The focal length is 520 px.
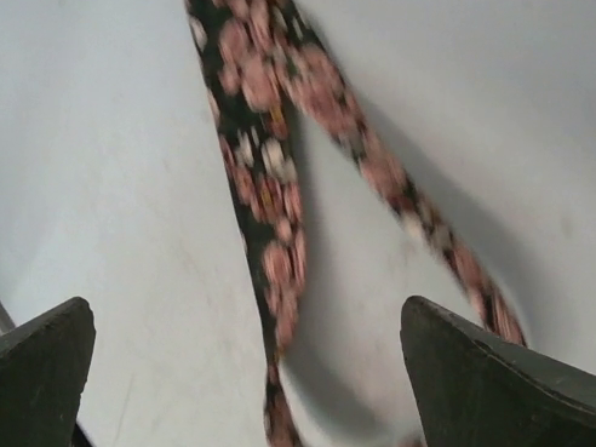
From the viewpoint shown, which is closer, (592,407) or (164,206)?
(592,407)

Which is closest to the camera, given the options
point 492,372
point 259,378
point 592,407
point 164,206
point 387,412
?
point 592,407

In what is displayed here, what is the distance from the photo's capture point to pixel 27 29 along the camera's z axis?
0.420 meters

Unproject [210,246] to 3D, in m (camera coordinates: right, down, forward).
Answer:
(-0.056, 0.015, 0.328)

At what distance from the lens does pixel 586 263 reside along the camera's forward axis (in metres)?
0.237

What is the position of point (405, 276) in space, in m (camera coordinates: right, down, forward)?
(0.054, 0.027, 0.272)

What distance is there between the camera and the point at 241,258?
12.48 inches

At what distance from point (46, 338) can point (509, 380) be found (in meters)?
0.093

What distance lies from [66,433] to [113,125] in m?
0.290

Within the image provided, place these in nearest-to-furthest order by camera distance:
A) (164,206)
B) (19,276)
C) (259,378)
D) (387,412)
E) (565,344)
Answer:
(565,344) < (387,412) < (259,378) < (164,206) < (19,276)

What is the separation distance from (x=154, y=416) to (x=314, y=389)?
4.97 inches

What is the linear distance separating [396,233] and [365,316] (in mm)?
47

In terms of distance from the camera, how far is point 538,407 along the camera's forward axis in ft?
0.262

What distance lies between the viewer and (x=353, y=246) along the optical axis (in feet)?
0.937

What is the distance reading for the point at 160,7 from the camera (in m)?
0.353

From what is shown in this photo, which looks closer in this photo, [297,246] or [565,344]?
[565,344]

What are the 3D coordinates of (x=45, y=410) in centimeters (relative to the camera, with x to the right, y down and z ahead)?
(-5.5, 4.1, 10.7)

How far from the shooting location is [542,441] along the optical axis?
0.079 meters

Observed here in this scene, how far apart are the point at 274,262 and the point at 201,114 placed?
11.2 centimetres

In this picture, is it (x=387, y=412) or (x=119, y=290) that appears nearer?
(x=387, y=412)

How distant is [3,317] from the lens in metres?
0.426

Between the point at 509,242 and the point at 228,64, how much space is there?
18.5cm

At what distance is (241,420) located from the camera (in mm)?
314
